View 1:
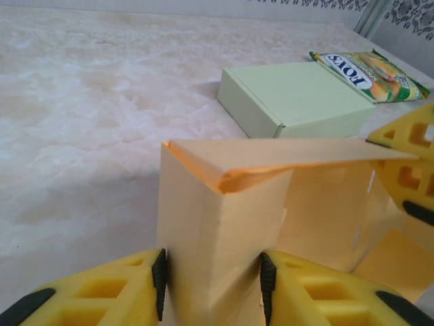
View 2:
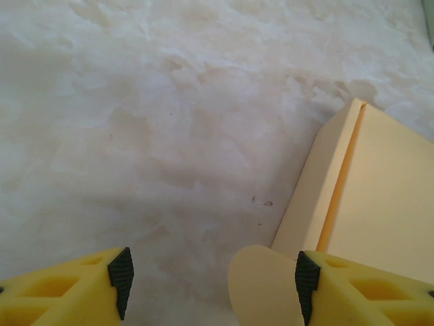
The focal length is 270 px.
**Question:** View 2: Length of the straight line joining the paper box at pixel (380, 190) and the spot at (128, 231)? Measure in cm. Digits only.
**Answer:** 12.6

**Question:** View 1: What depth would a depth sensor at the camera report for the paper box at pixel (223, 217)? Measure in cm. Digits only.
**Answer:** 6.7

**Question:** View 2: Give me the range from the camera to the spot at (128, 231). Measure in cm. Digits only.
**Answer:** 13.6

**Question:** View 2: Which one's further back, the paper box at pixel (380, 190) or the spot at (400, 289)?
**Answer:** paper box at pixel (380, 190)

